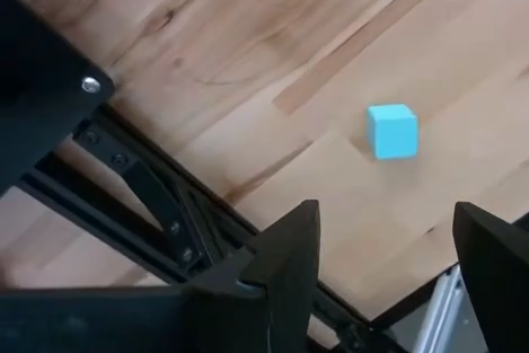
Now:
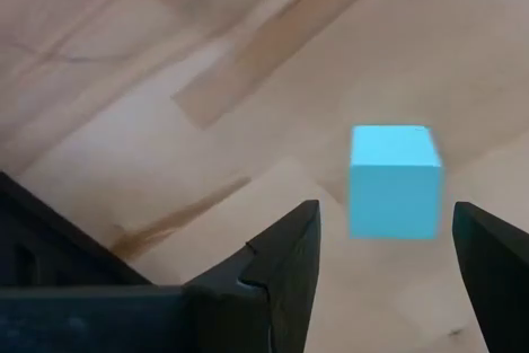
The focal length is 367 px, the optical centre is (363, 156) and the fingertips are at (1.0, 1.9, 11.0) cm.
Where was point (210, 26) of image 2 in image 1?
[297, 61]
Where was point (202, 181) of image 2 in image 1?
[284, 146]
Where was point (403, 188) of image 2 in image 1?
[401, 129]
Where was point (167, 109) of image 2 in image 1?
[268, 108]
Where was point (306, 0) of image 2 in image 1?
[346, 44]
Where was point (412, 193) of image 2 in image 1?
[405, 131]
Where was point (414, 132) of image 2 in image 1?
[401, 105]
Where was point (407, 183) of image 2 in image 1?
[403, 126]
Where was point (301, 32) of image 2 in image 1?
[343, 60]
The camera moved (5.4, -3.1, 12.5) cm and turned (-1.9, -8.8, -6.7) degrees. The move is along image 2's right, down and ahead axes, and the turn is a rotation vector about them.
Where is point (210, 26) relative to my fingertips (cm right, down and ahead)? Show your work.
In image 1: (297, 61)
Lens distortion: small
Without the rotation = (297, 61) rotated by (1.9, 8.8, 6.7) degrees = (366, 45)
Disparity in x = 366 − 210 = 156 px
Pixels from centre = 366 − 363 = 3 px
Depth = (focal length × move right − pixels from centre × move ahead) ÷ disparity = (367 × 5.4 − 3 × 12.5) ÷ 156 = (1981.8 − 37.5) ÷ 156 = 1944.3 ÷ 156 = 12.5 cm
Right of the camera = (x − centre x) × depth ÷ focal length = (210 − 363) × 12.5 ÷ 367 = -5.2 cm
Down from the camera = (y − centre y) × depth ÷ focal length = (26 − 156) × 12.5 ÷ 367 = -4.4 cm
From the fingertips = (right, down, depth) − fingertips = (-5.2, -4.4, 12.5) − (1.0, 1.9, 11.0) = (-6.2, -6.3, 1.5) cm
Would closing now pinch that exact spot? no
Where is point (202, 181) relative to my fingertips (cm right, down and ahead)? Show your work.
In image 1: (284, 146)
Lens distortion: small
Without the rotation = (284, 146) rotated by (1.9, 8.8, 6.7) degrees = (344, 128)
Disparity in x = 344 − 202 = 142 px
Pixels from centre = 344 − 363 = -19 px
Depth = (focal length × move right − pixels from centre × move ahead) ÷ disparity = (367 × 5.4 − (-19) × 12.5) ÷ 142 = (1981.8 − (-237.5)) ÷ 142 = 2219.3 ÷ 142 = 15.6 cm
Right of the camera = (x − centre x) × depth ÷ focal length = (202 − 363) × 15.6 ÷ 367 = -6.8 cm
Down from the camera = (y − centre y) × depth ÷ focal length = (181 − 156) × 15.6 ÷ 367 = 1.1 cm
From the fingertips = (right, down, depth) − fingertips = (-6.8, 1.1, 15.6) − (1.0, 1.9, 11.0) = (-7.8, -0.8, 4.6) cm
Would closing now pinch that exact spot? no
